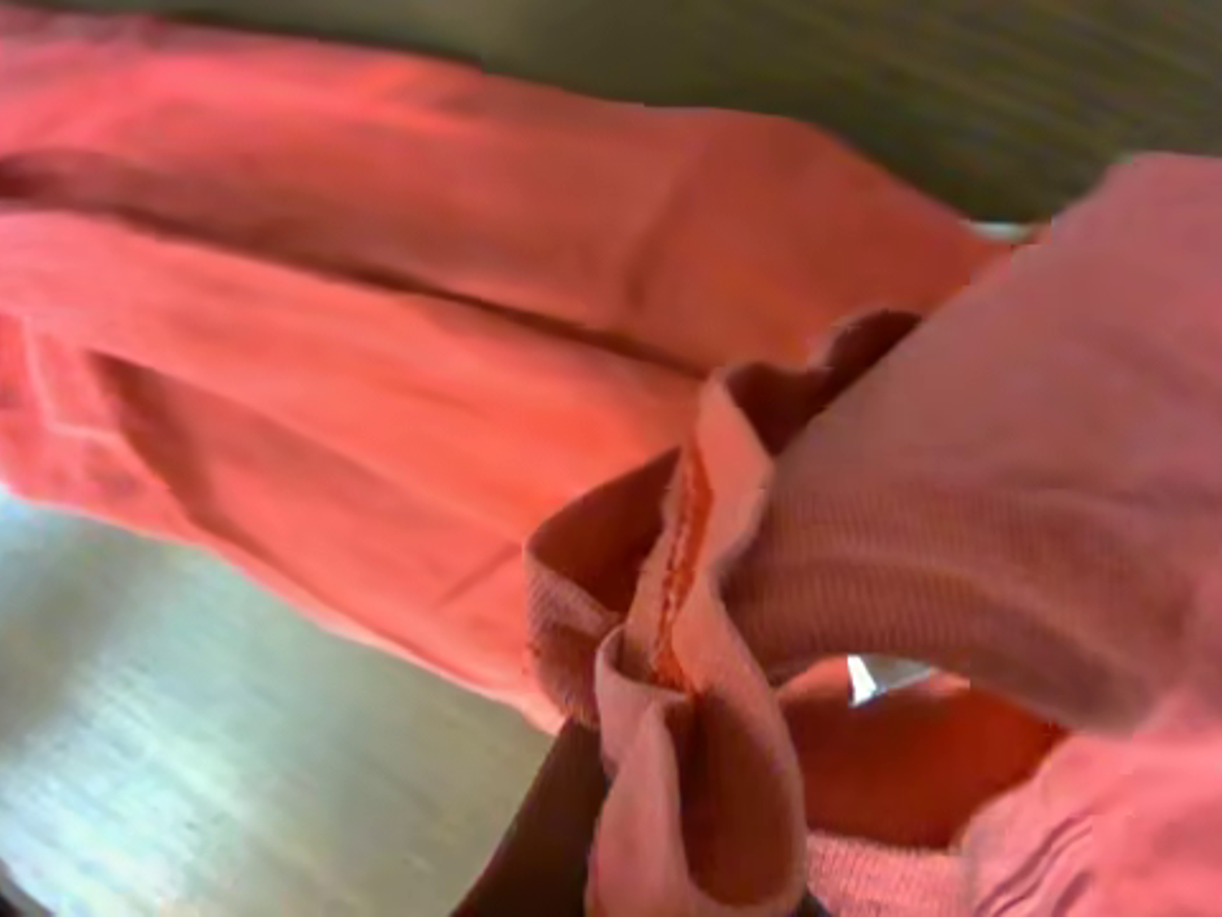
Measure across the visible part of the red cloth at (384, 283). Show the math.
Real span ≈ 18.3 cm
Endpoints: (326, 623), (423, 63)
Apparent span = sqrt((423 - 326)^2 + (623 - 63)^2) = 568 px
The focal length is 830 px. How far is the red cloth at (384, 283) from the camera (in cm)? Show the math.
Depth = focal length * real span / apparent span = 830 * 18.3 / 568 = 26.7 cm
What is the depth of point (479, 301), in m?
0.241
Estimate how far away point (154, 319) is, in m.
0.270
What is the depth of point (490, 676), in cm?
26.9
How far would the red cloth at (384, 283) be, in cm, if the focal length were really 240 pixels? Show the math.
Depth = focal length * real span / apparent span = 240 * 18.3 / 568 = 7.7 cm
